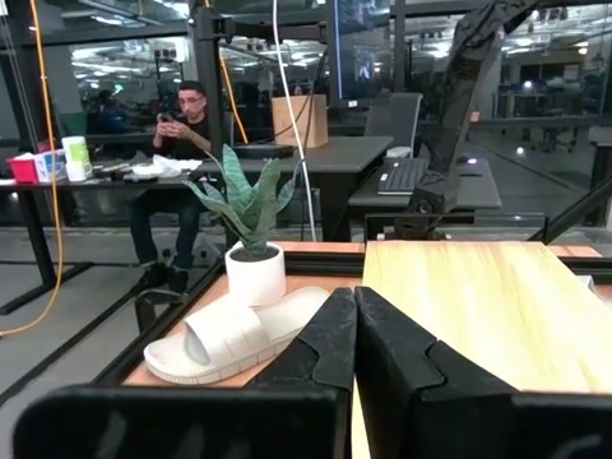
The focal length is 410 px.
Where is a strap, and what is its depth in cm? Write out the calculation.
Pixel: (228, 337)
Edges: (188, 347), (259, 318)
Apparent span = √((259 - 188)² + (347 - 318)²) = 77 px
Physical span ≈ 9.4 cm
Depth = focal length × physical span / apparent span = 410 × 9.4 / 77 = 50.1 cm
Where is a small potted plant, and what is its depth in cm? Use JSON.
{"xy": [249, 205], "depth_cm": 62.1}
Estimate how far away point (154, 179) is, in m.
2.094
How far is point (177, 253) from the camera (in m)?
2.775
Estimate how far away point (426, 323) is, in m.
0.319
